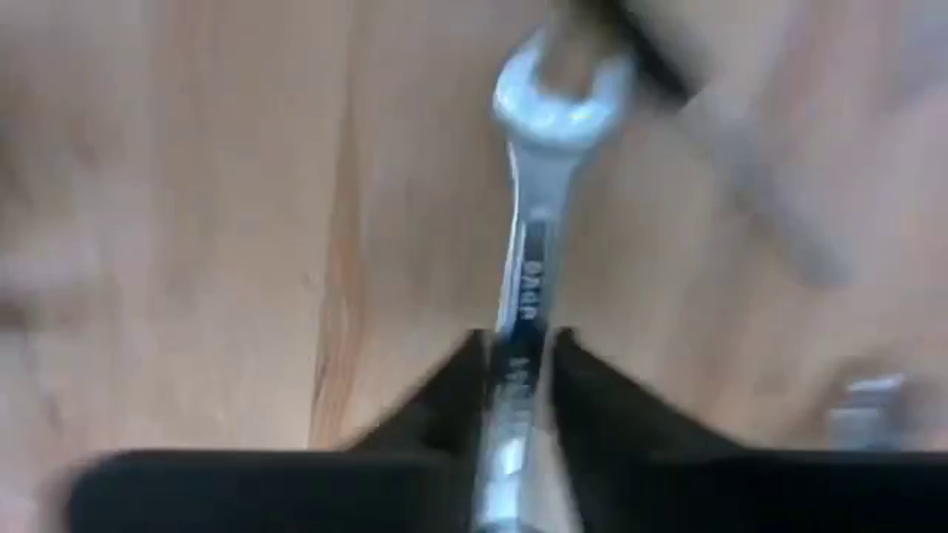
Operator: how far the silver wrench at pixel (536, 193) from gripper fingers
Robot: 1.4 in.
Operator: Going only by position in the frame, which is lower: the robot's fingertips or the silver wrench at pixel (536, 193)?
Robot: The robot's fingertips.
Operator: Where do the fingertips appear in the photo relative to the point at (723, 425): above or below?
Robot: Above.
